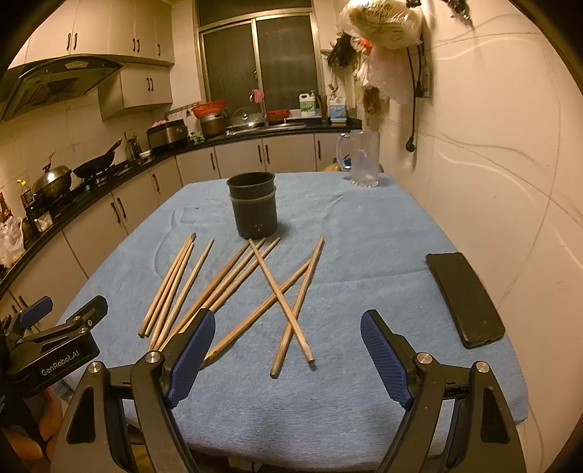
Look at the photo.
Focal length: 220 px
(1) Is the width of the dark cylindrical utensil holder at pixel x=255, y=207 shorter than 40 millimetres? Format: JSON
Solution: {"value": false}
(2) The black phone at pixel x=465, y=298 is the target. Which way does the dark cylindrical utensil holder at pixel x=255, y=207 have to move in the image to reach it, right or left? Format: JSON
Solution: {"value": "right"}
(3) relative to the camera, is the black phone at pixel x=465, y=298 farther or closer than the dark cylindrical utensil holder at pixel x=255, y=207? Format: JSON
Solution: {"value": "closer"}
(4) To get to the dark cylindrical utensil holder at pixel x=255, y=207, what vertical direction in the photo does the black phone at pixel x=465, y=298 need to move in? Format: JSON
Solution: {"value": "up"}
